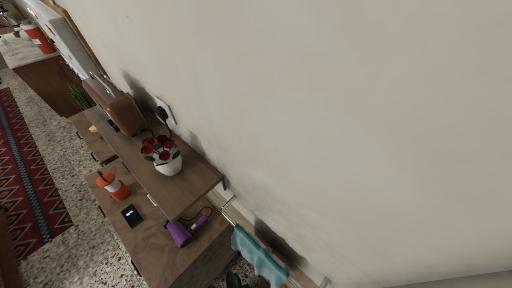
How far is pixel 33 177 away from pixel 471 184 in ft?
10.753

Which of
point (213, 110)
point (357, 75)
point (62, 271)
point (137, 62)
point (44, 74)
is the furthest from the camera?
point (44, 74)

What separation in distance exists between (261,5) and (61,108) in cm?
363.8

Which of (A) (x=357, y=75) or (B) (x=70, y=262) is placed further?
(B) (x=70, y=262)

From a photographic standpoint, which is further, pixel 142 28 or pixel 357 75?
pixel 142 28

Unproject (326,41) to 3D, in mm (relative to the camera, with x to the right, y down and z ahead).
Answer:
(63, -92, 169)

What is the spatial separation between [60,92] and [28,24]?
2.534ft

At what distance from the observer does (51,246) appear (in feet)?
5.389

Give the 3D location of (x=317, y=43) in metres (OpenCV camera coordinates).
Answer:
(0.057, -0.094, 0.176)

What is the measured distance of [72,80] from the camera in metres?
2.546

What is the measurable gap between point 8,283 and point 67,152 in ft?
4.539

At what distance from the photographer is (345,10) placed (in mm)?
147

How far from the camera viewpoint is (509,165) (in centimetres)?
13.4

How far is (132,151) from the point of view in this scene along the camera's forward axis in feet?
2.224

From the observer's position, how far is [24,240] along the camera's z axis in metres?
1.668

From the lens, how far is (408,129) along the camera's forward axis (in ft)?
0.541

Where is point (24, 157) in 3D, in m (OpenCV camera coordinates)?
(-2.769, 0.161, 2.257)

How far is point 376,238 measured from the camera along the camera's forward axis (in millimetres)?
280

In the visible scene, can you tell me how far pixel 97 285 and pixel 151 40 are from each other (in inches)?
77.50

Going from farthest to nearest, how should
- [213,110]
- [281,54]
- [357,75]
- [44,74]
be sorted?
[44,74] → [213,110] → [281,54] → [357,75]

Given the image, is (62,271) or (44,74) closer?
(62,271)

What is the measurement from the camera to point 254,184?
0.491 meters

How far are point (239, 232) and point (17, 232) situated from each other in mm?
2445
